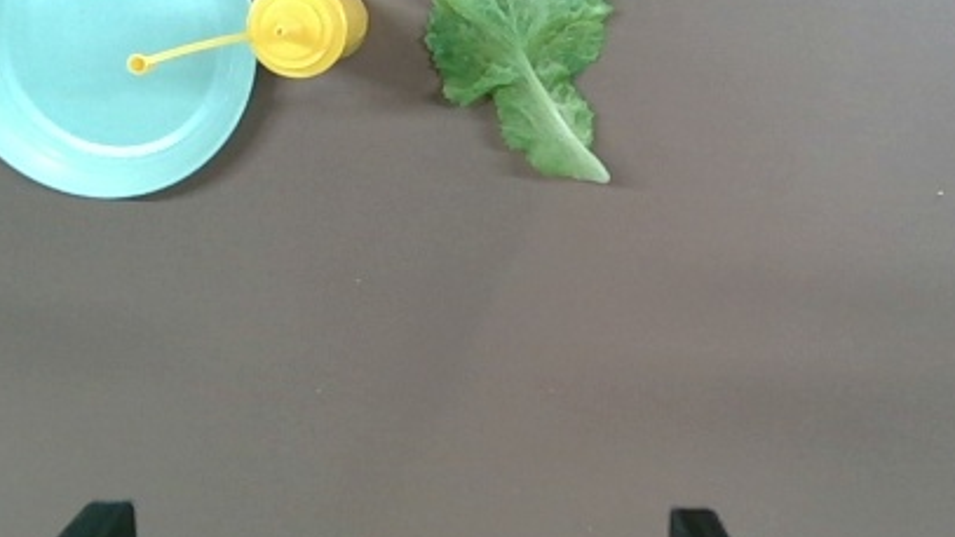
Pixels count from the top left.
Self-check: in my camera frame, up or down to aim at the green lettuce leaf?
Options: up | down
up
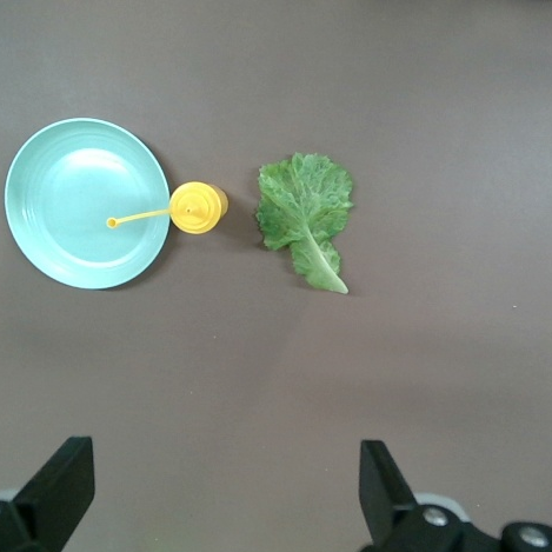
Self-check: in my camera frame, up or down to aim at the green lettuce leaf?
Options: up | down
up
